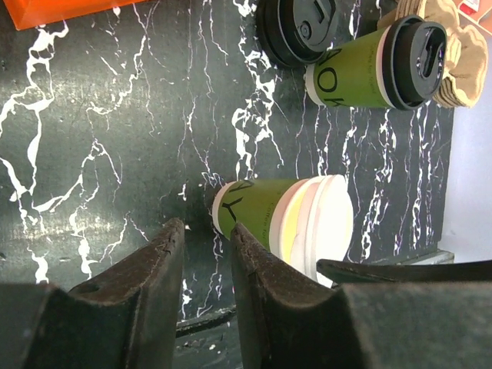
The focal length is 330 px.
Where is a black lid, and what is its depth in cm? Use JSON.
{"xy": [297, 22], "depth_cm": 32.2}
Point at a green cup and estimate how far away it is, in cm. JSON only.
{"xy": [380, 72], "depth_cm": 30.7}
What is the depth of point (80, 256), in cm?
27.0
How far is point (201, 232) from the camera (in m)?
0.335
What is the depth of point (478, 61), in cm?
50.3
